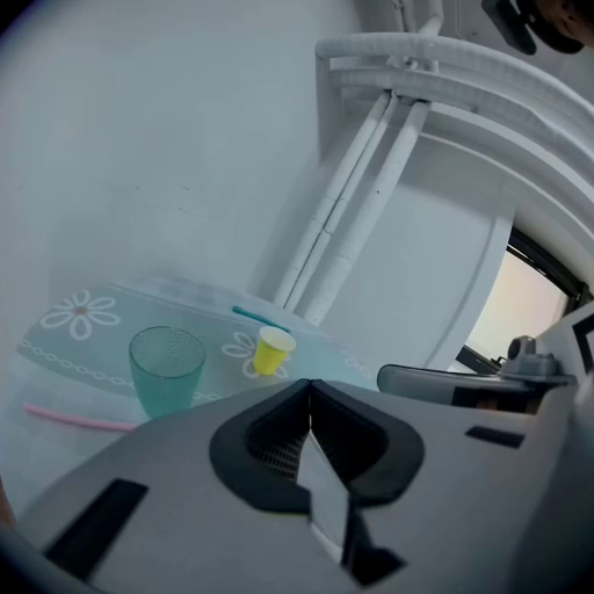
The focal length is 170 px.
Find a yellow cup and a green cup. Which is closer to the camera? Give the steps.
Yellow cup: at (276, 343), depth ≈ 30.6 cm
Green cup: at (166, 357), depth ≈ 16.2 cm
Depths: 16.2 < 30.6
Answer: green cup
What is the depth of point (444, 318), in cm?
66.7
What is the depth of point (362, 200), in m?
0.657
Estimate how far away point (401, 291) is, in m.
0.747
